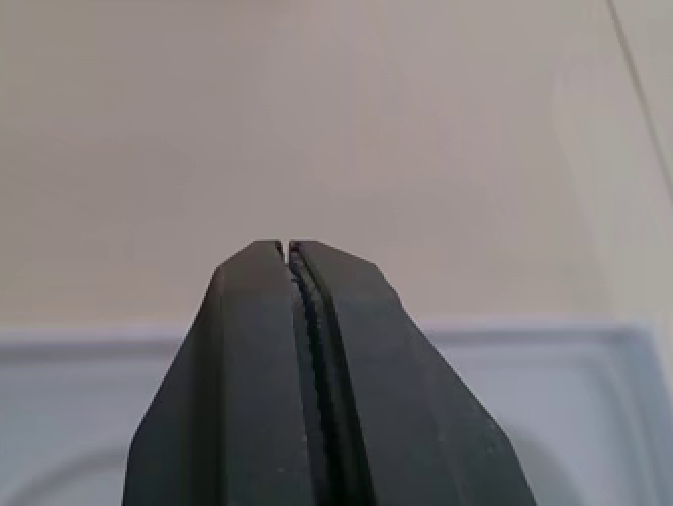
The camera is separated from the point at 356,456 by 6.3 centimeters.
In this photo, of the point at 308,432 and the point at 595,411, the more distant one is the point at 595,411.
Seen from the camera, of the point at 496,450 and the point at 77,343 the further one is the point at 77,343.
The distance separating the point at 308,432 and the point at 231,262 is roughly 2.6 centimeters.
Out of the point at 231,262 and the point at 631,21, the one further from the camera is the point at 631,21.
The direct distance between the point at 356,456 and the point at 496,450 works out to 1.3 centimeters.
